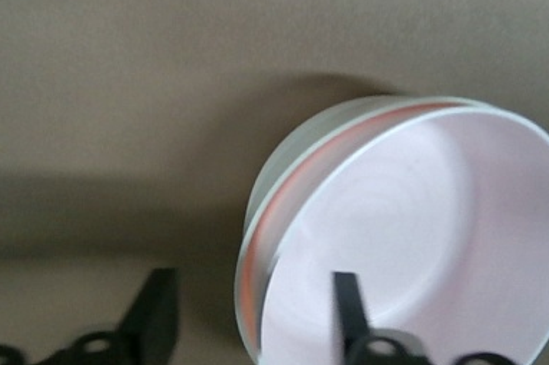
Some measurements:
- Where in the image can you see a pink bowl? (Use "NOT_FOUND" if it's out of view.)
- (x=442, y=222)
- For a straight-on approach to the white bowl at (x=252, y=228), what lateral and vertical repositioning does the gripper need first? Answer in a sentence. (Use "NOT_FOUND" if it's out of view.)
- In its own frame, the gripper should go toward the white bowl at (x=252, y=228) by 0 mm left and 29 mm up.
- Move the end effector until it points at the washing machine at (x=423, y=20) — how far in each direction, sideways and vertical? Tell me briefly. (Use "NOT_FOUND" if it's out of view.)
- NOT_FOUND
